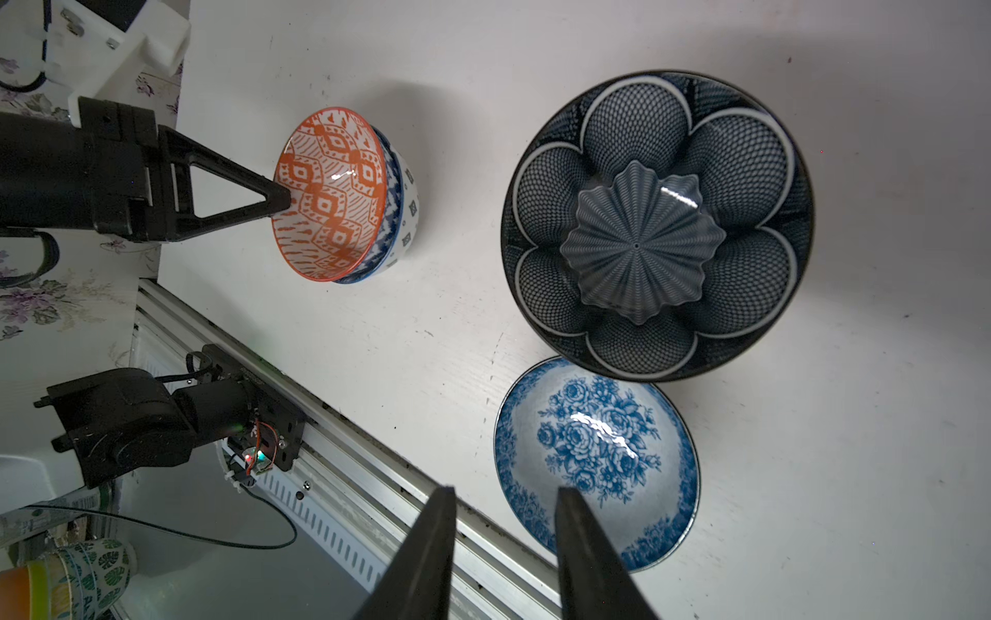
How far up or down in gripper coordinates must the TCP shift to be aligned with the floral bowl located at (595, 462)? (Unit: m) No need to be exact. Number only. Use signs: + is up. -0.11
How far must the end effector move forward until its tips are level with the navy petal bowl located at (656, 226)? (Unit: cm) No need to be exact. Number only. 11
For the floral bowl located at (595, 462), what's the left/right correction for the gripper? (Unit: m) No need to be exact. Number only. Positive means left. -0.07
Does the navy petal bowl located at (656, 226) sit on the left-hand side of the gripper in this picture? Nope.
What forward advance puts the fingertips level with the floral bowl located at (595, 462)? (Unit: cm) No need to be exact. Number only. 11
